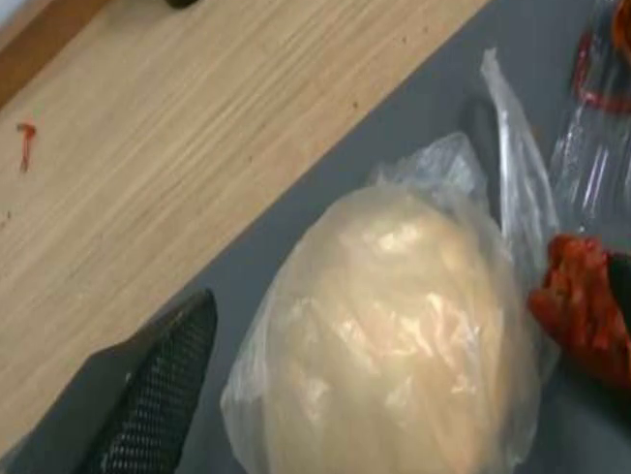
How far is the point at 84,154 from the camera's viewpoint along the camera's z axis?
0.965 ft

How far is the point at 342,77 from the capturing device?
8.85 inches

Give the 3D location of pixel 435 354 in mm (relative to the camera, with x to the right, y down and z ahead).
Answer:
(29, 21, 111)

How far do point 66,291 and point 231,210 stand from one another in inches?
4.09

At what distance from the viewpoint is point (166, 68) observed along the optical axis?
11.28 inches

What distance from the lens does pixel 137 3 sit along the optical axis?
32.2 centimetres

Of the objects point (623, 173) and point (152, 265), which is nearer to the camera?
point (623, 173)

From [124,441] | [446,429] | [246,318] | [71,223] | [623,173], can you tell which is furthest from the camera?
[71,223]

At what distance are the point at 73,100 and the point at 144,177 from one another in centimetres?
9.3

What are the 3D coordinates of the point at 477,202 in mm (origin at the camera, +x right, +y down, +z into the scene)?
(59, -9, 164)

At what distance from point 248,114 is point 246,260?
0.205ft

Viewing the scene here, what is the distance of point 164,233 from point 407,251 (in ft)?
0.511

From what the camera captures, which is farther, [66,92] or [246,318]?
[66,92]

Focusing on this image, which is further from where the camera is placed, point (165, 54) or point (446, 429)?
point (165, 54)

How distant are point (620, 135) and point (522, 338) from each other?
0.074 m

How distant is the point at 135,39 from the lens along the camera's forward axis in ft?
1.017

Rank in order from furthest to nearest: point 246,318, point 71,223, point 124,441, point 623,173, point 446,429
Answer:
point 71,223 → point 246,318 → point 623,173 → point 446,429 → point 124,441

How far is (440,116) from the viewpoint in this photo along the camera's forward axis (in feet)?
0.632

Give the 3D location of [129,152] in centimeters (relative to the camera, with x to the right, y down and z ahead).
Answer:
(-10.3, -3.5, 27.7)

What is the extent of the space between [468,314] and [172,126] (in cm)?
20.0

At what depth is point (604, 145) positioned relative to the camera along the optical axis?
0.511ft

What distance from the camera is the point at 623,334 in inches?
4.59

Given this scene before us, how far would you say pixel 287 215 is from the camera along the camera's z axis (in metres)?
0.211
